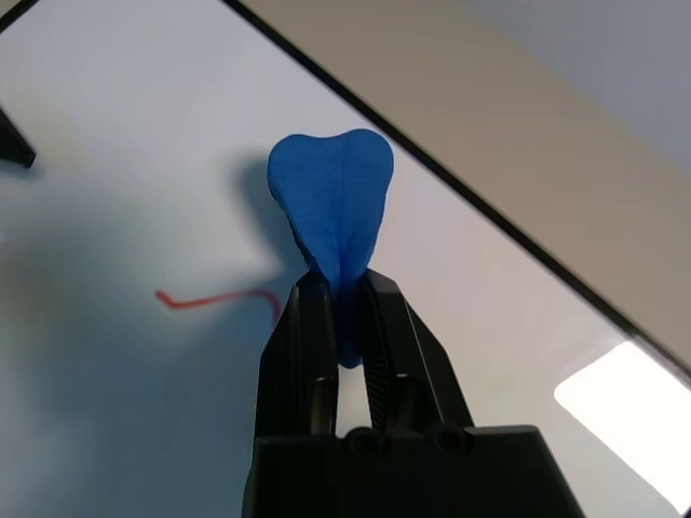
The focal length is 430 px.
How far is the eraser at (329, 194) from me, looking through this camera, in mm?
134 mm
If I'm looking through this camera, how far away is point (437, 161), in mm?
191 mm
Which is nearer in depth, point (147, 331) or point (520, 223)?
Point (147, 331)
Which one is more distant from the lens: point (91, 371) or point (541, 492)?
Point (91, 371)
